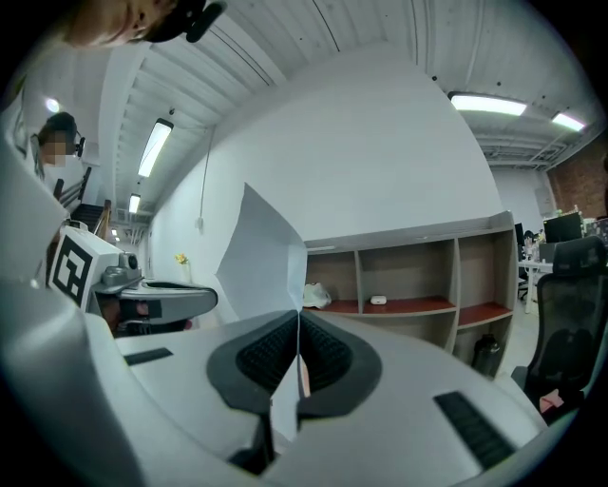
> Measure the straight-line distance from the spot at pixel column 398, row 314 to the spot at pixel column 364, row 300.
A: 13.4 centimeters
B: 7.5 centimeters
A: 13.4 centimeters
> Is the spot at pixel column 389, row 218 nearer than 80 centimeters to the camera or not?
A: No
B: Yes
B: Yes
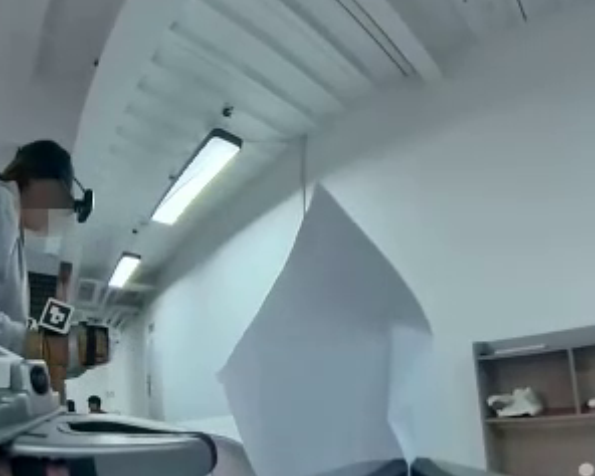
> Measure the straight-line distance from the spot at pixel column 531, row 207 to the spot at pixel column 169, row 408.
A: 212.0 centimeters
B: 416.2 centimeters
B: 416.2 centimeters
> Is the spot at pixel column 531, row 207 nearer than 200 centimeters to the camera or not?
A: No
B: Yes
B: Yes
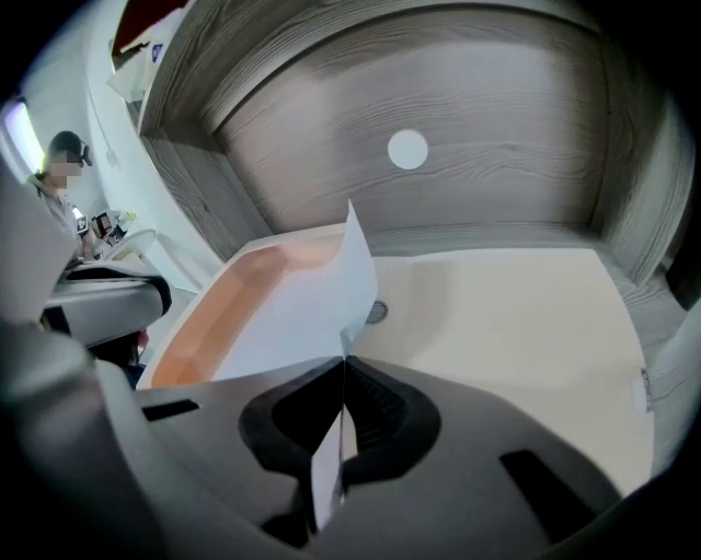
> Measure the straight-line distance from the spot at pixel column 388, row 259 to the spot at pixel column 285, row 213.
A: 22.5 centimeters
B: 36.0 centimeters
A: 22.5 centimeters
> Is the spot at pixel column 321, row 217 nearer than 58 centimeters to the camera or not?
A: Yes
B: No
A: Yes
